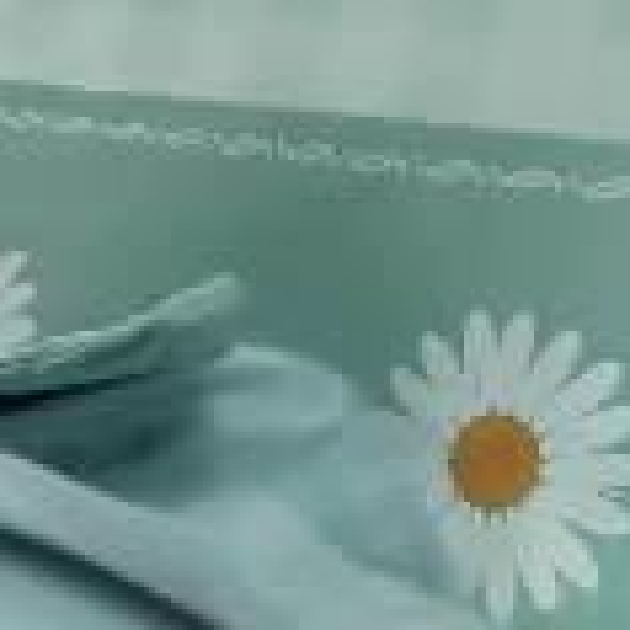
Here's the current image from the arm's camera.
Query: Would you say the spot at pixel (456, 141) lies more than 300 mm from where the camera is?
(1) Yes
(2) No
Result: (1) Yes
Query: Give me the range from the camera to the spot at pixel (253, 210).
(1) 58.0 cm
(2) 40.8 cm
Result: (1) 58.0 cm
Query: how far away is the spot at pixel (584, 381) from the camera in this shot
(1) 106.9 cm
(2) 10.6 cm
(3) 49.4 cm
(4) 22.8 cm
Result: (3) 49.4 cm
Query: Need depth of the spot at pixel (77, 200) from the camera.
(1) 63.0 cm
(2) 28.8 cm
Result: (1) 63.0 cm
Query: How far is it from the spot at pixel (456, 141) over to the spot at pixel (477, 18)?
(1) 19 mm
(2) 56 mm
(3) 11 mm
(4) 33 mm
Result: (2) 56 mm
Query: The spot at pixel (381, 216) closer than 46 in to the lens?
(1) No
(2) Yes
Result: (2) Yes
